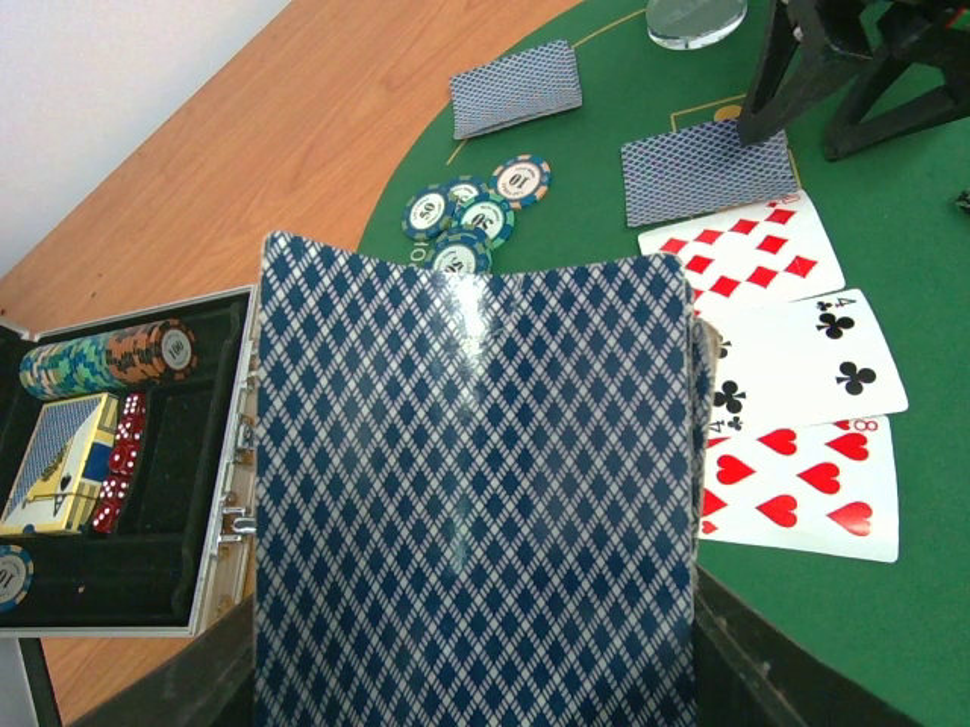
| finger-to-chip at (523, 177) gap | 31.1 cm |
